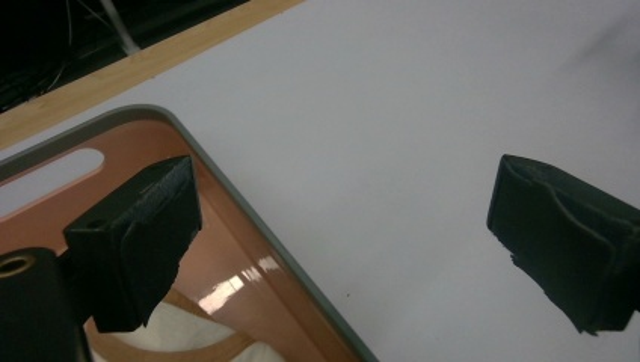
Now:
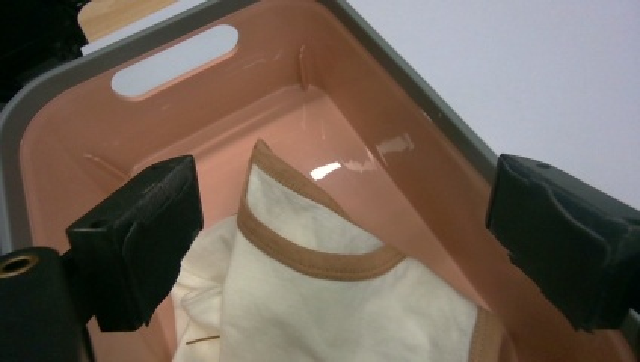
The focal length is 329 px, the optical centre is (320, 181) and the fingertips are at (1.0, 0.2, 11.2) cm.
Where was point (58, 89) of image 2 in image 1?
out of view
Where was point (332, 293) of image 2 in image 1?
out of view
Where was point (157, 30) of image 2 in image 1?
[24, 156]
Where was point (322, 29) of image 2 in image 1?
[178, 147]
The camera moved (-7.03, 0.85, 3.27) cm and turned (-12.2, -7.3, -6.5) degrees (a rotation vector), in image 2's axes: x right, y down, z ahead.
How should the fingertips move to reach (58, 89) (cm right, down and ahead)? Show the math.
Match in image 1: out of view, so can't triangulate
Estimated depth ≈ 18.3 cm
Right of the camera ≈ -14.8 cm
Down from the camera ≈ -5.2 cm
Offset = (right, down, depth) - fingertips = (-14.8, -5.2, 18.3) - (1.0, 0.2, 11.2) = (-15.8, -5.4, 7.1) cm
Would the fingertips close on that exact spot? no
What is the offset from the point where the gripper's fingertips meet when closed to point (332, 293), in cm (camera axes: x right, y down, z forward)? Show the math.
Match in image 1: out of view, so can't triangulate
Estimated depth ≈ 16.8 cm
Right of the camera = (x - centre x) · depth / focal length = (332 - 320) · 16.8 / 329 = 0.6 cm
Down from the camera = (y - centre y) · depth / focal length = (293 - 181) · 16.8 / 329 = 5.7 cm
Offset = (right, down, depth) - fingertips = (0.6, 5.7, 16.8) - (1.0, 0.2, 11.2) = (-0.4, 5.5, 5.6) cm
Would the fingertips close on that exact spot? no
